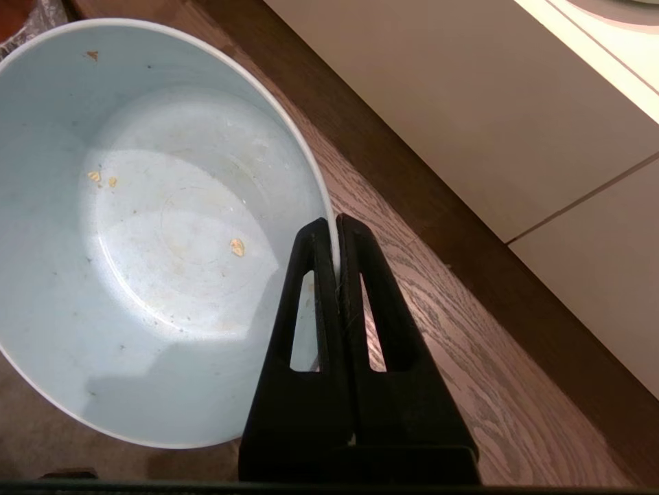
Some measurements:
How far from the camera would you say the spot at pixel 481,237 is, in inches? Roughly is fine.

30in.

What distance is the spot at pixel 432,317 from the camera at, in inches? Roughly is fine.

28in.

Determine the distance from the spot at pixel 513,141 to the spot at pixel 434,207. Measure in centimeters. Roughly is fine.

30cm.

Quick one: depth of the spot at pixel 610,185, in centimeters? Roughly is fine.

42cm.

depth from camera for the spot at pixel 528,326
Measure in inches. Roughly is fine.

28in.

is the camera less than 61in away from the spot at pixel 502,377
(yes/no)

Yes.

